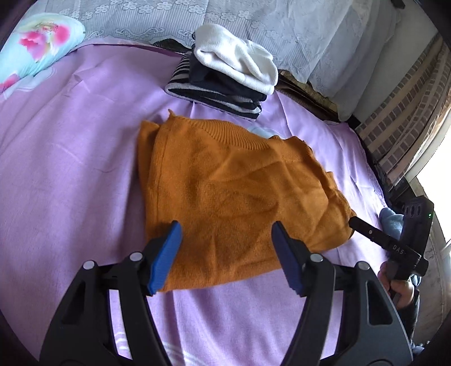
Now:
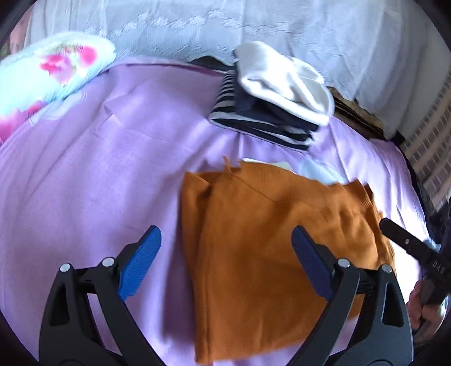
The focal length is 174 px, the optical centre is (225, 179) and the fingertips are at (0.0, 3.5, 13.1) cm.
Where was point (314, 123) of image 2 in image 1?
[261, 92]
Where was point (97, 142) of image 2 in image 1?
[67, 101]
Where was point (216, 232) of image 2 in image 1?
[165, 158]
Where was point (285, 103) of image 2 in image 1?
[234, 73]
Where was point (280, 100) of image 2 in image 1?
[229, 70]
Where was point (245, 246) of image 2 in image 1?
[191, 172]
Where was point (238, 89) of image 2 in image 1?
[193, 62]
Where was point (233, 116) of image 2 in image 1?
[187, 86]
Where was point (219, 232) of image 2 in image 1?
[168, 160]
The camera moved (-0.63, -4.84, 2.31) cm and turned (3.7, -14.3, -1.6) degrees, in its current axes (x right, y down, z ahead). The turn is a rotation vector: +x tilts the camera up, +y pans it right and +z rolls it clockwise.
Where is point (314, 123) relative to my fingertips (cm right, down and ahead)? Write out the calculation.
Same point in image 1: (261, 92)
Lens distortion: too large to triangulate
Estimated depth: about 25.2 cm
Right of the camera: about 14.9 cm
Down from the camera: about -9.3 cm
From the fingertips = (right, down, depth) - fingertips = (14.9, -9.3, 25.2) - (0.0, 3.5, 13.1) = (14.9, -12.8, 12.1) cm
If I closed now, would that point be between the fingertips? no
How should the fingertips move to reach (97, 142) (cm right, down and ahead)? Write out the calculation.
Same point in image 1: (67, 101)
Lens distortion: too large to triangulate
Estimated depth: about 15.7 cm
Right of the camera: about -14.9 cm
Down from the camera: about -4.3 cm
From the fingertips = (right, down, depth) - fingertips = (-14.9, -4.3, 15.7) - (0.0, 3.5, 13.1) = (-14.9, -7.8, 2.6) cm
If I closed now, would that point be between the fingertips? no
